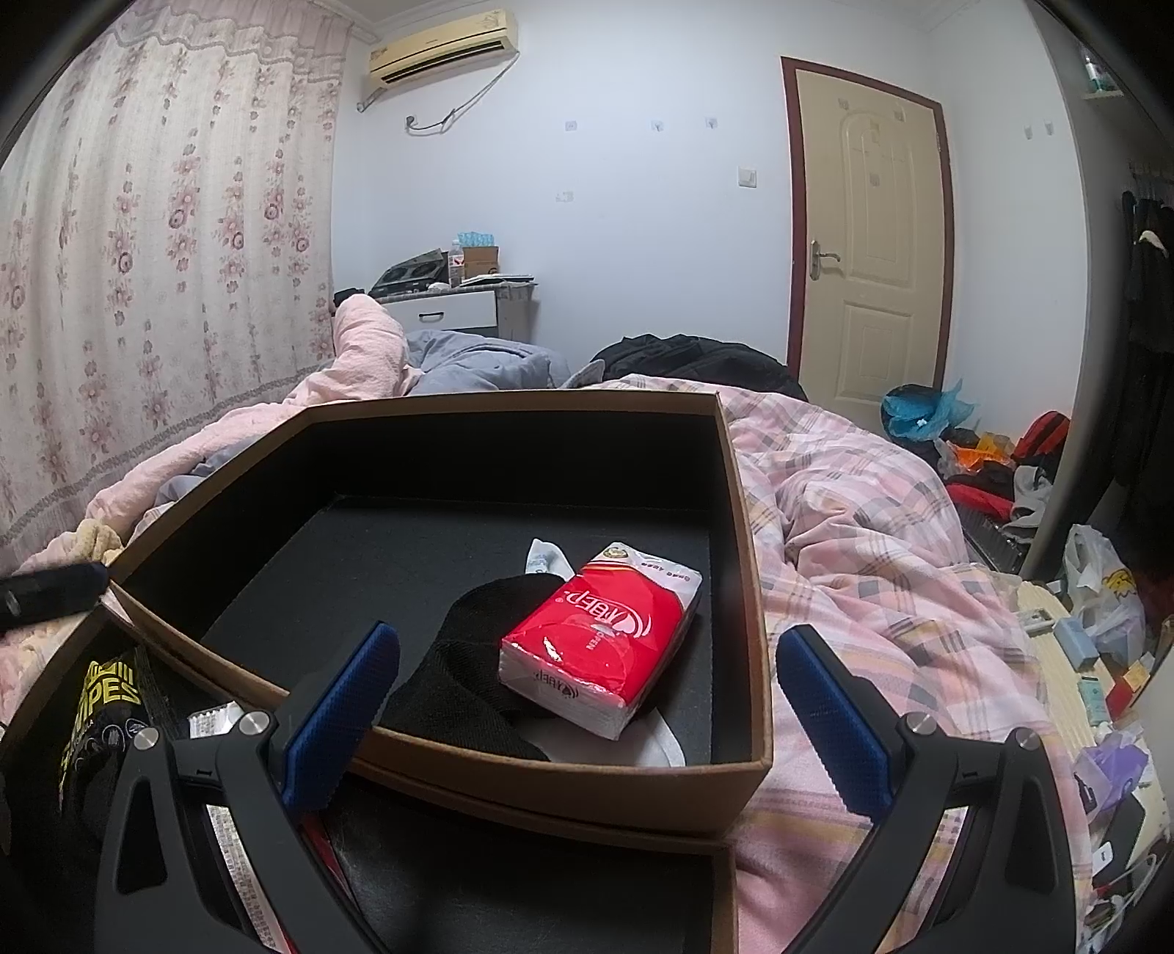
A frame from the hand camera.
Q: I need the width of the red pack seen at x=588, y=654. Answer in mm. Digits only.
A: 57
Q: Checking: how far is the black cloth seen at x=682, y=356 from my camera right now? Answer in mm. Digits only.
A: 1033
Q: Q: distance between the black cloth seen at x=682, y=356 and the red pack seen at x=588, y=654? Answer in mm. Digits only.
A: 988
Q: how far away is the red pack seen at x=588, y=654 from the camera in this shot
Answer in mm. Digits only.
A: 166
